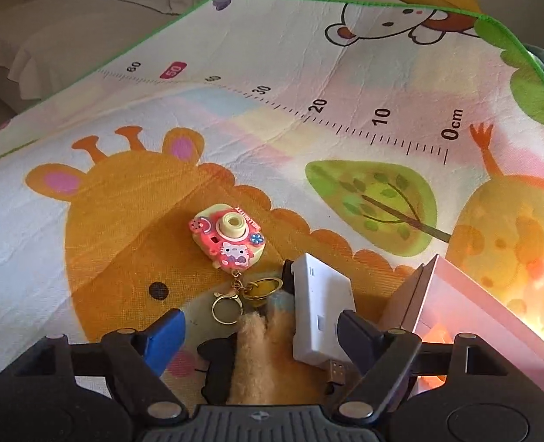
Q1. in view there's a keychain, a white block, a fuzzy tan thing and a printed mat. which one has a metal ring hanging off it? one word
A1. Keychain

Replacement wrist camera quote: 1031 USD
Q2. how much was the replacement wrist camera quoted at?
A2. The replacement wrist camera was quoted at 1031 USD.

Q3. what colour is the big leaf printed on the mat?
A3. Green

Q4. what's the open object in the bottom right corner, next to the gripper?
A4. A pink box

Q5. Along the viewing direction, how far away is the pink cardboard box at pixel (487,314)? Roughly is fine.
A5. 20 centimeters

